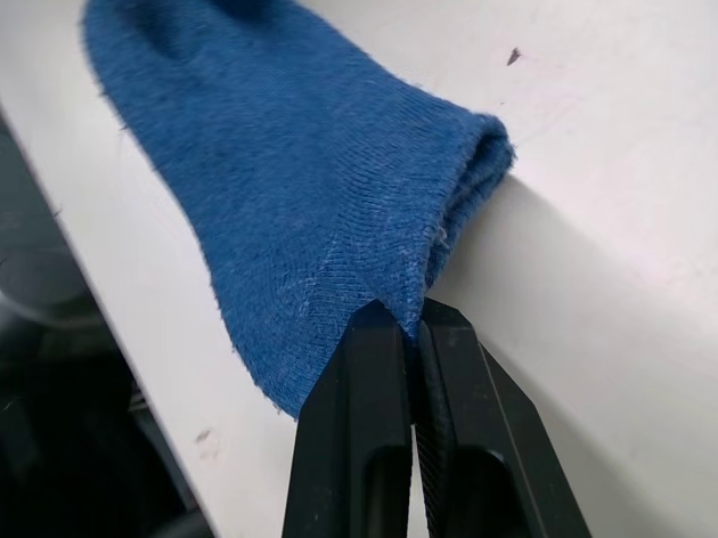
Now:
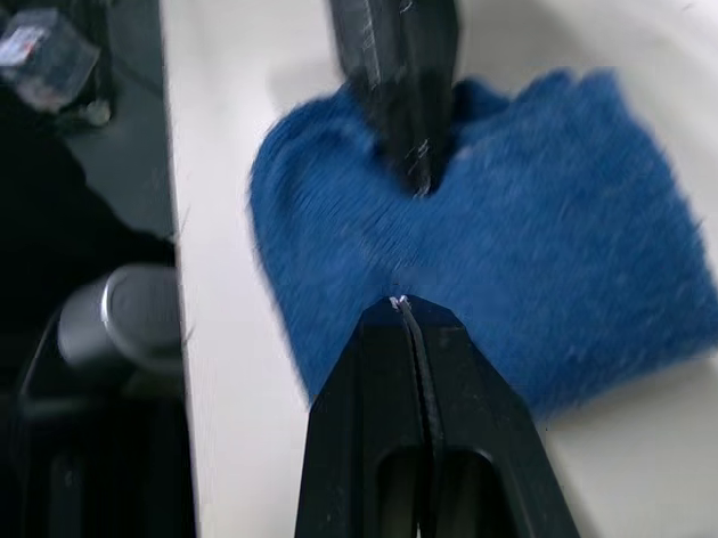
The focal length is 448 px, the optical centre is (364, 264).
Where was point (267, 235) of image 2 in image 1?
moved
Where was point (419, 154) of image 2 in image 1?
moved
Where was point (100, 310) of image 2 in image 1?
out of view
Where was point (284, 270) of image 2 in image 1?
moved
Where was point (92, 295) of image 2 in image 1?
out of view
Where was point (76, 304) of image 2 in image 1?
out of view
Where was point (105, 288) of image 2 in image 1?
out of view
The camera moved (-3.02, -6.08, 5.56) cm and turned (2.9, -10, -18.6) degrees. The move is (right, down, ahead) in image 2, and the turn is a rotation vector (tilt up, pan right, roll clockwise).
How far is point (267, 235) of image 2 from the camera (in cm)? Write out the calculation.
In image 1: it moved, so can't triangulate
Depth ~ 11.4 cm
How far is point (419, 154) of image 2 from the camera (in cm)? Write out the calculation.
In image 1: it moved, so can't triangulate
Depth ~ 11.5 cm
